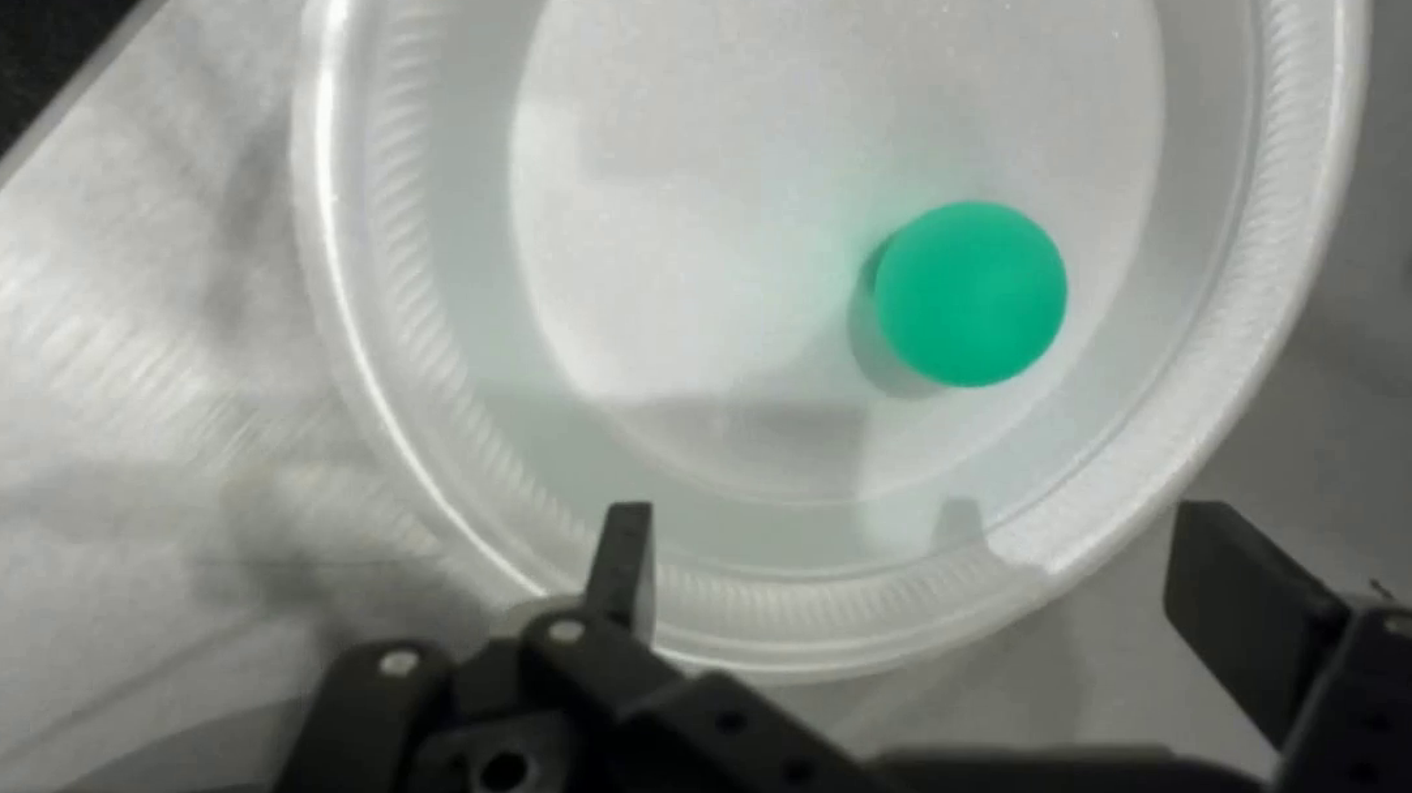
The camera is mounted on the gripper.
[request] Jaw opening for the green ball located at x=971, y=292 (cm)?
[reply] 4.0
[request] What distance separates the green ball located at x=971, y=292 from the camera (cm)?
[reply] 19.5
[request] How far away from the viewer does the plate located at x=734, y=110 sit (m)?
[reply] 0.197
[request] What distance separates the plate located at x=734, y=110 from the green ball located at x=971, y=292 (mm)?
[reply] 61
